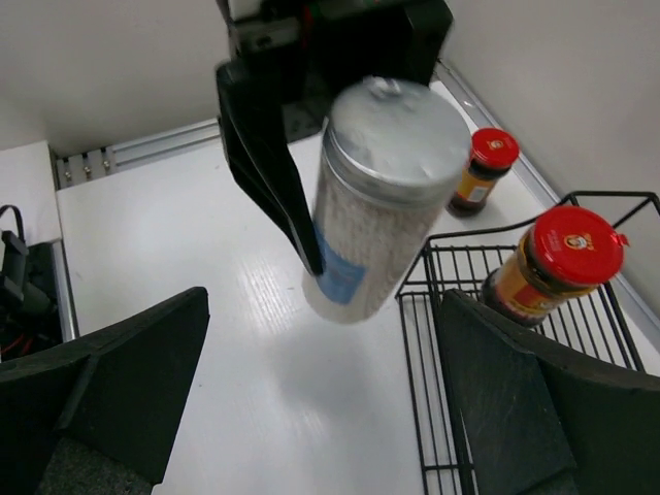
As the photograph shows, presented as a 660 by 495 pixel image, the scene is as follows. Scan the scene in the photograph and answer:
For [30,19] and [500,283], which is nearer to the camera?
[500,283]

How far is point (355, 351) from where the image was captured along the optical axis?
523mm

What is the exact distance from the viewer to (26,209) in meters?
0.582

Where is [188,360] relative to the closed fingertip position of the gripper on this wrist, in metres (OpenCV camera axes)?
(-0.043, 0.018, -0.019)

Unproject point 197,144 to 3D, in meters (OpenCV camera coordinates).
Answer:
(-0.242, -0.170, 0.690)

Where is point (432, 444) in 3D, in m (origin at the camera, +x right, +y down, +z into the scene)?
(0.110, 0.237, 0.475)

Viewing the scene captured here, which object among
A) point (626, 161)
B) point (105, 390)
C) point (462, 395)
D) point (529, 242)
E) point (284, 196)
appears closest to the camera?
point (105, 390)

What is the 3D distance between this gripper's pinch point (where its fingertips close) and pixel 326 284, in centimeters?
8.5

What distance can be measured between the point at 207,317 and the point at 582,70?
0.625 metres

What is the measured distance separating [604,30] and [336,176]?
549mm

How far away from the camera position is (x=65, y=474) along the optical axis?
0.249ft

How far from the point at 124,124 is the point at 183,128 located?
9.2cm

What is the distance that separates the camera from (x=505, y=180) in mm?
676

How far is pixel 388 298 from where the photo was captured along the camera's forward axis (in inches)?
22.12

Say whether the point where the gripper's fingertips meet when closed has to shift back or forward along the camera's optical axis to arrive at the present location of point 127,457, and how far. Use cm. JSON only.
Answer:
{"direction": "back", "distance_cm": 5.5}

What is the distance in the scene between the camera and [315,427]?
0.477 meters

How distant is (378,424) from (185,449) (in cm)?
22.6

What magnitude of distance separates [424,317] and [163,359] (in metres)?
0.473

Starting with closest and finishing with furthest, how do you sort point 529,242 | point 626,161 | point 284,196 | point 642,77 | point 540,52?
point 284,196 → point 529,242 → point 642,77 → point 626,161 → point 540,52

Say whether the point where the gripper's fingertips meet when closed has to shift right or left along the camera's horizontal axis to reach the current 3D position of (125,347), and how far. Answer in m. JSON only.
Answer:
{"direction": "left", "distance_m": 0.044}

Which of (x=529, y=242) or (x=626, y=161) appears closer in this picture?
(x=529, y=242)

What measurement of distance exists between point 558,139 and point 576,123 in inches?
1.82

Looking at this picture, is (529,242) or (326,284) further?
(529,242)

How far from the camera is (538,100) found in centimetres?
64.7

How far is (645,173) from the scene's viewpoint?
1.734 ft

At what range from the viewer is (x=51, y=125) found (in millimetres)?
620

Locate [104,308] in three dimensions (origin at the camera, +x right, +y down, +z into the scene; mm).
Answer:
(-308, 85, 528)
